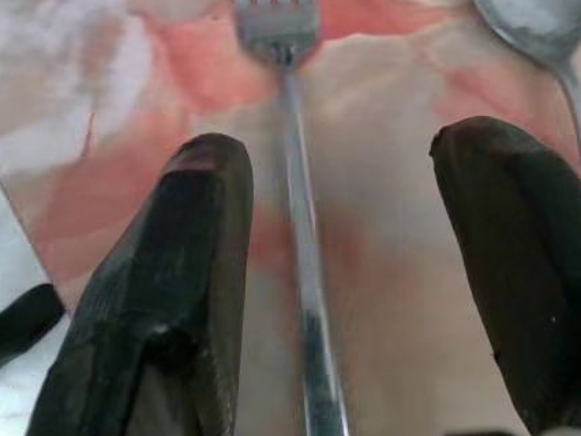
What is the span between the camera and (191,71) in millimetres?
150

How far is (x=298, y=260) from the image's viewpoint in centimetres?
12.5

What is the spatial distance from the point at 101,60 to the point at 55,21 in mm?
22

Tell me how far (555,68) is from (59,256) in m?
0.136

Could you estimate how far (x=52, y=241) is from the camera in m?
0.135

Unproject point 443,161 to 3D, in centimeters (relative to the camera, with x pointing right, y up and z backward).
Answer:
(2.9, 1.1, -10.4)

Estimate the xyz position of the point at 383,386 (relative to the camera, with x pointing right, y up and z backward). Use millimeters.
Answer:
(19, -34, -113)

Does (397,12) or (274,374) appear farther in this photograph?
(397,12)

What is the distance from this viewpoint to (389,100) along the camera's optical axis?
5.71 inches

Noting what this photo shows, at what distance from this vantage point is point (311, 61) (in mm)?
149

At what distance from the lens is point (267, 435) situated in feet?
0.367

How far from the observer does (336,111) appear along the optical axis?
0.143 metres

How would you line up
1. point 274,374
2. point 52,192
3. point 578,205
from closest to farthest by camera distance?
point 578,205 < point 274,374 < point 52,192

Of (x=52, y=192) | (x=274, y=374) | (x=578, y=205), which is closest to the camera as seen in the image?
(x=578, y=205)

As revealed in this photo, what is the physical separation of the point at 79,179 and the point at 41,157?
1.3 cm

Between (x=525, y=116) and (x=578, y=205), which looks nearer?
(x=578, y=205)

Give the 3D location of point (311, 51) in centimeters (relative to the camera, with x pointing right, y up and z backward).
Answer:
(0.6, 4.6, -14.9)

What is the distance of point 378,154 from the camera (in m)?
0.138

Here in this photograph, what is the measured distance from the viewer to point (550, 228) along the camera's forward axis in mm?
64

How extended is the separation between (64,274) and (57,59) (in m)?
0.064

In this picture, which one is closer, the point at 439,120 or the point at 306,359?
the point at 306,359

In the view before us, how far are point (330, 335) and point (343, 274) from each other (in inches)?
0.55

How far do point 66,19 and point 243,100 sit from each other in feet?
0.202
